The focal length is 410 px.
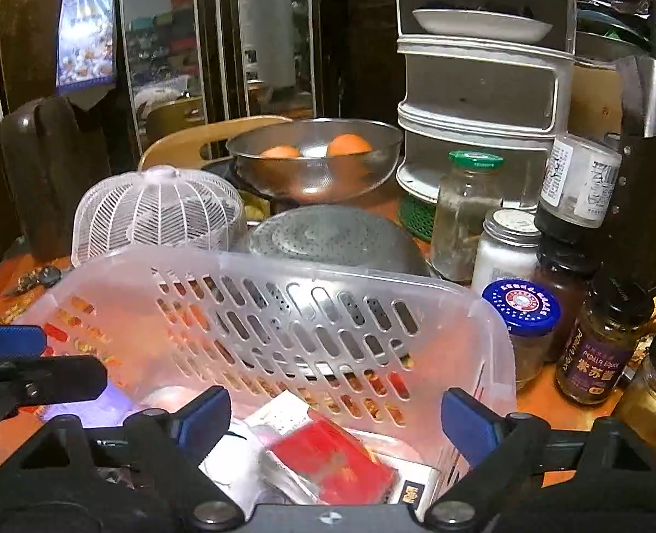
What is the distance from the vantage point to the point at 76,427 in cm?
7.3

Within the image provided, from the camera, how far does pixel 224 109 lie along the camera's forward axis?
3.557ft

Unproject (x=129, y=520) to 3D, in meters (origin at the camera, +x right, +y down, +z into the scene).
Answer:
(-0.030, 0.037, 0.046)

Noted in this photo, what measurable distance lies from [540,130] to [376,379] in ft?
1.18

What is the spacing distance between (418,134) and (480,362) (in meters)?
0.37

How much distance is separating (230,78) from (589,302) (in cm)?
107.0

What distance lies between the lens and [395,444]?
268mm

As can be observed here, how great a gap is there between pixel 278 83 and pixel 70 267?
1311mm

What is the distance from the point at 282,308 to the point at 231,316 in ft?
0.14

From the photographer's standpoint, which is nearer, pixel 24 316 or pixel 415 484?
pixel 415 484

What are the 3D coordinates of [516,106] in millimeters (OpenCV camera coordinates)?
(217, -191, 412)

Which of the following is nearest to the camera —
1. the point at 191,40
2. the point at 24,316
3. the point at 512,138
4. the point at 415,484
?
the point at 415,484

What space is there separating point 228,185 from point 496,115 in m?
0.34

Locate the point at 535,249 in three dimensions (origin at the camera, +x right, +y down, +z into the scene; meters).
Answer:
(0.187, -0.018, 0.332)

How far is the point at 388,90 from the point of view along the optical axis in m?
1.20

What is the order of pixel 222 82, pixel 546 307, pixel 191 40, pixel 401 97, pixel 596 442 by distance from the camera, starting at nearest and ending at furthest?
1. pixel 596 442
2. pixel 546 307
3. pixel 191 40
4. pixel 222 82
5. pixel 401 97

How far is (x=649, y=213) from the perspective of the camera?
277 mm

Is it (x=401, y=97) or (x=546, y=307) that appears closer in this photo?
(x=546, y=307)

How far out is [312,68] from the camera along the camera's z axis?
1095mm

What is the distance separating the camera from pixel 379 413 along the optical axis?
0.27 m

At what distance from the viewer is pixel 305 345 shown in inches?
10.40

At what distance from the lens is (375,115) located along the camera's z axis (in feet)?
4.01

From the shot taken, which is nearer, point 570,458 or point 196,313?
point 570,458
